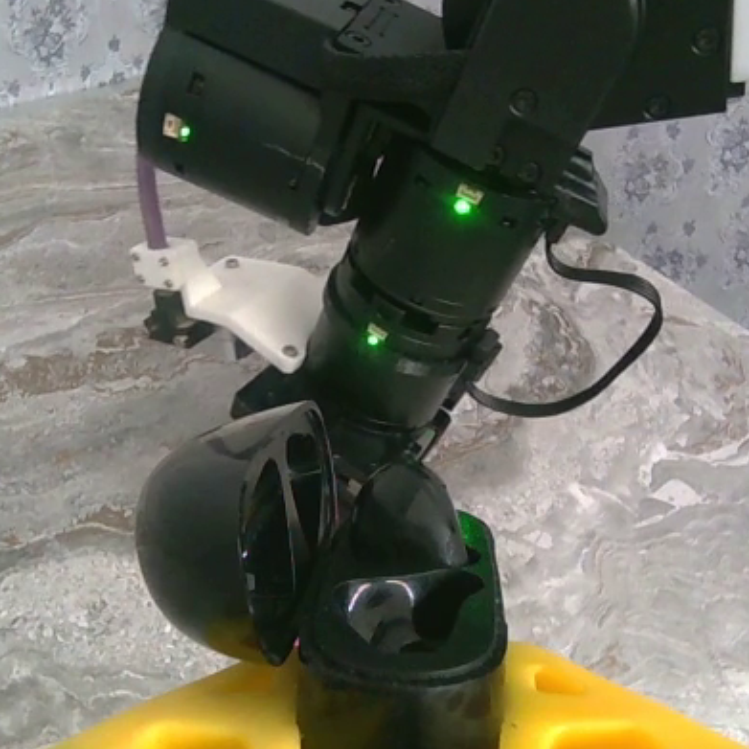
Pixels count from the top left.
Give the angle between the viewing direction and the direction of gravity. 48°.
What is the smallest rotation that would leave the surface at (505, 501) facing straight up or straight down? 0°.
